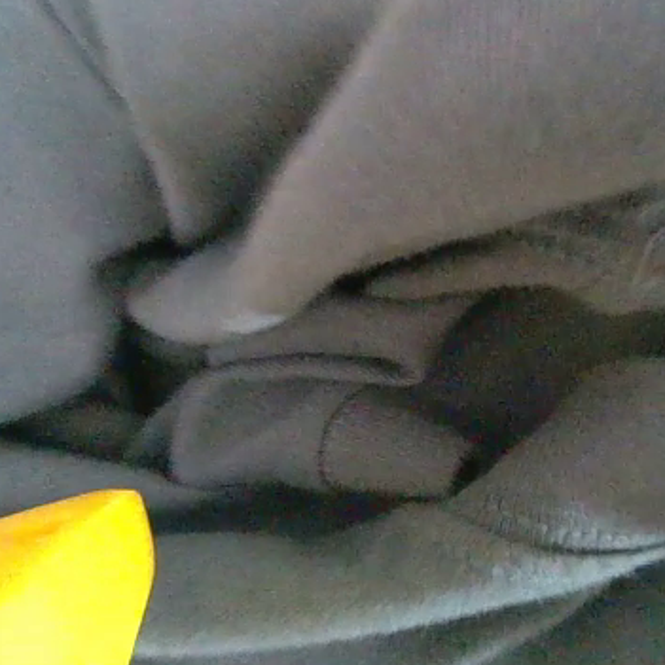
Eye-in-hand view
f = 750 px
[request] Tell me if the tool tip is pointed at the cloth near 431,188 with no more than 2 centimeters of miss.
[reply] no
